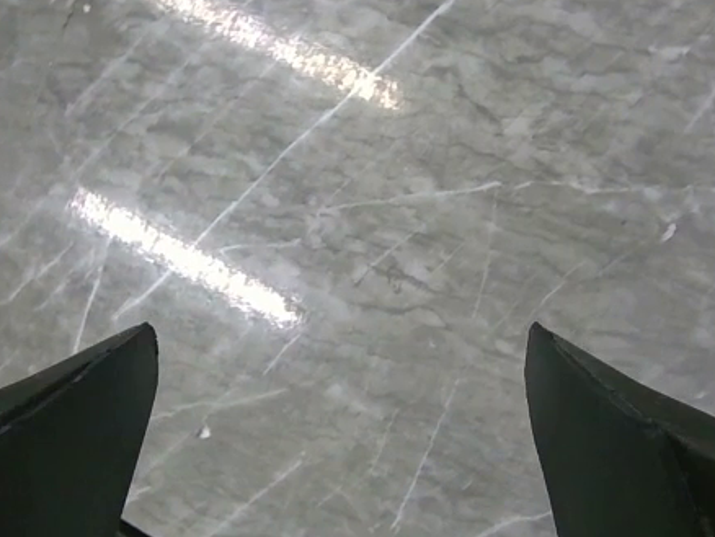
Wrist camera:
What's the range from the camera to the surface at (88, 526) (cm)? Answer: 11.3 cm
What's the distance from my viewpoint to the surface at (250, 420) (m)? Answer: 0.352 m
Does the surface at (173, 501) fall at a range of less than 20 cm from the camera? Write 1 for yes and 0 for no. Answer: 0
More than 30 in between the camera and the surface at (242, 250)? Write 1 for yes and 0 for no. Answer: 0
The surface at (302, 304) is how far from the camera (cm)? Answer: 34.1 cm
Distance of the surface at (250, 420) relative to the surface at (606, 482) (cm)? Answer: 27.5 cm
